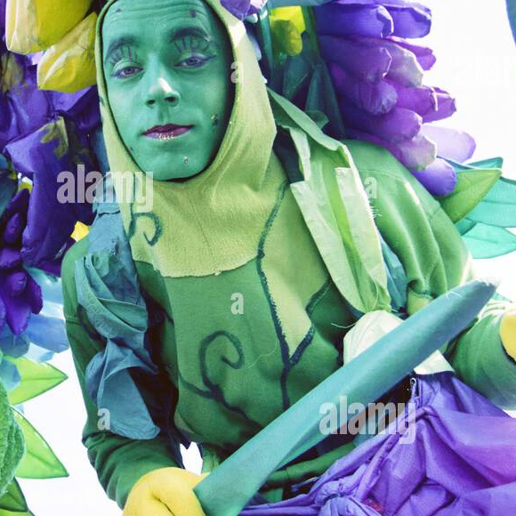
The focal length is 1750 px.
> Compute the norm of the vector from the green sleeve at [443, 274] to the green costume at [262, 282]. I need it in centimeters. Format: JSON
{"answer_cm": 29}
